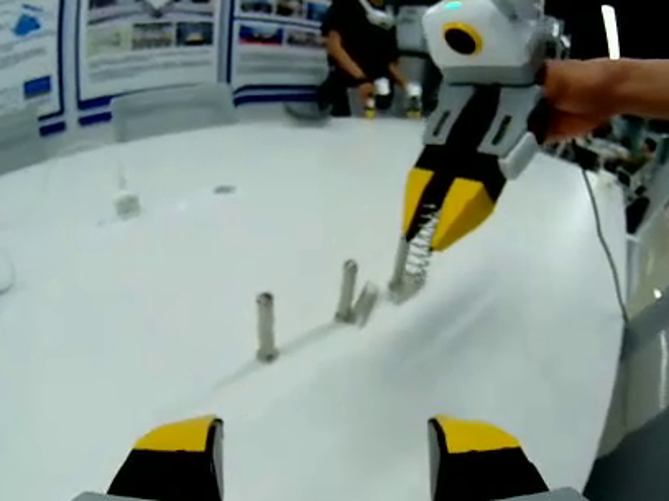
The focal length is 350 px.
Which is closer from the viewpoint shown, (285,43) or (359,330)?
(359,330)

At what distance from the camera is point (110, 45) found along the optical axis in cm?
142.5

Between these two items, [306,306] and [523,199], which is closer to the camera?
[306,306]

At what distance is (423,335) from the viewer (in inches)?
11.50

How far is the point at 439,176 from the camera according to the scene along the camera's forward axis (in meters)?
0.213

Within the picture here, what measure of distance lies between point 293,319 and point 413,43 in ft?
9.409

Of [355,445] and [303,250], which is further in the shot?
[303,250]

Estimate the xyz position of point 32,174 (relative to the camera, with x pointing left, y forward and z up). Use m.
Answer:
(0.749, 0.611, 0.195)

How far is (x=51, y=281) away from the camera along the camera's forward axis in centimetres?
29.1

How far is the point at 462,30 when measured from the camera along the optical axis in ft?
0.566

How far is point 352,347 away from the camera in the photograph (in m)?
0.275

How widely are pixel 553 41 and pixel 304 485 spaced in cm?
371.7

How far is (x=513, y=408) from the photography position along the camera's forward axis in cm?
22.3

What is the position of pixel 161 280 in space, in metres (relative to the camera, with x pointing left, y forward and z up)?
(0.175, 0.323, -0.030)

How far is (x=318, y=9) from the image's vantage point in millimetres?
2243

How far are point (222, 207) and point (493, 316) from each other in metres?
0.385

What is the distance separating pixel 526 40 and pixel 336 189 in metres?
0.447
